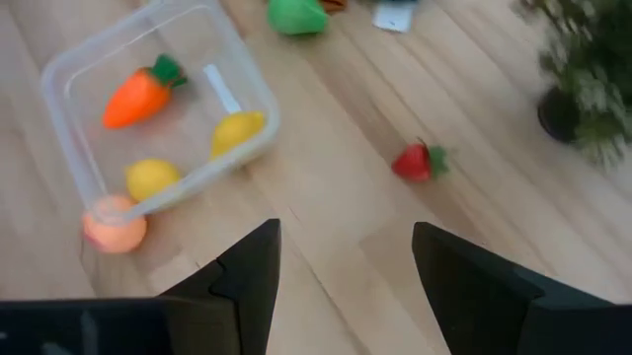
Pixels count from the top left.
3D dist point (x=328, y=132) to the orange carrot at (x=138, y=94) (metres):
0.182
depth at the orange carrot at (x=138, y=94) (metres):
0.298
straight-line distance point (x=417, y=56) to point (x=413, y=301) (metres):
0.235
